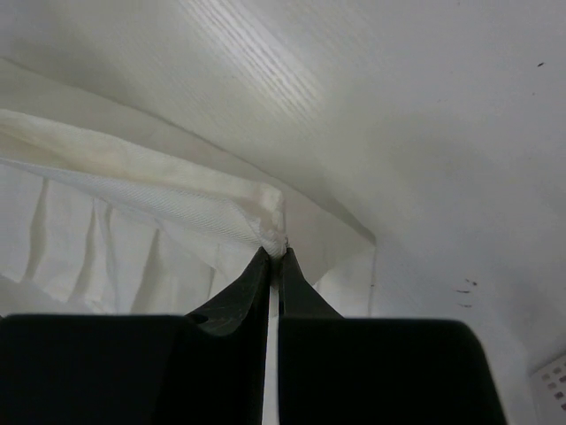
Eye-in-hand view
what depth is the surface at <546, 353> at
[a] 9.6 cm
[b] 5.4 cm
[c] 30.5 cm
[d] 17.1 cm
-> c
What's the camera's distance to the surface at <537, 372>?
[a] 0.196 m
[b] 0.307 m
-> b
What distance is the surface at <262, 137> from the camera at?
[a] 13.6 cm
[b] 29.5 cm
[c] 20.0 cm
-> b
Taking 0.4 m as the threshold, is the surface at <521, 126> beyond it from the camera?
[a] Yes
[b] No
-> b
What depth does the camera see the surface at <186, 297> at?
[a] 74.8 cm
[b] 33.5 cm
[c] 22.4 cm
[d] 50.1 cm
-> b
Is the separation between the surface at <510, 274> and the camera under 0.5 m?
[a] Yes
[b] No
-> a
